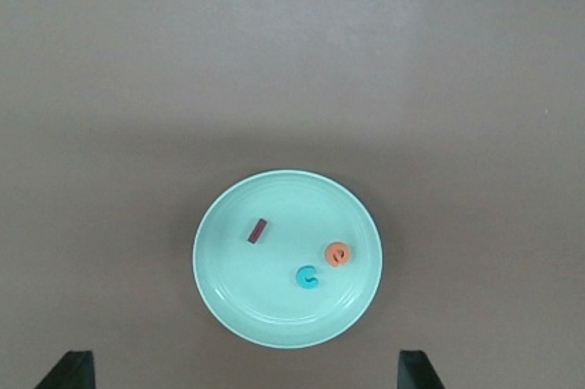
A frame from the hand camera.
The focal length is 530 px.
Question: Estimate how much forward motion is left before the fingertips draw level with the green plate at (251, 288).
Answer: 0.410 m

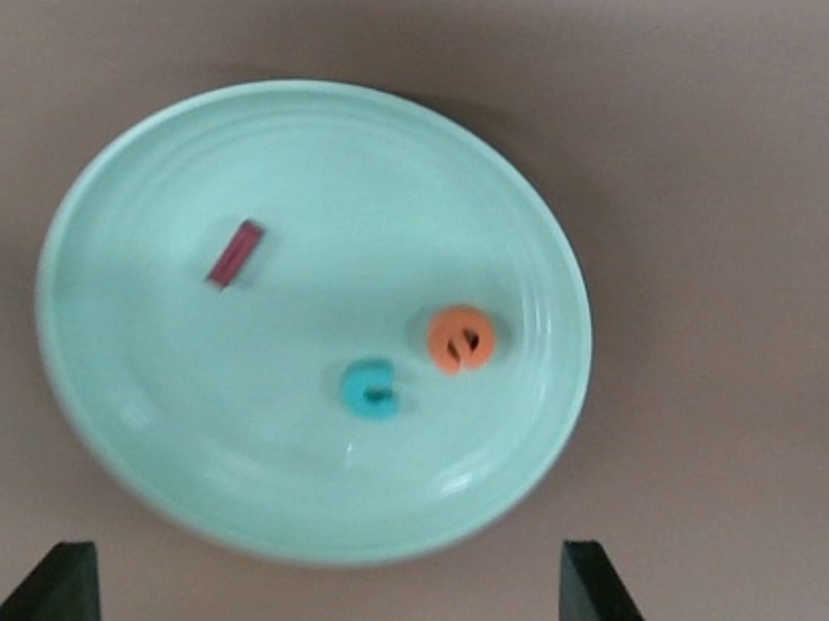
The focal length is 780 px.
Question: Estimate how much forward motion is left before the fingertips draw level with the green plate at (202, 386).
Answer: 0.151 m

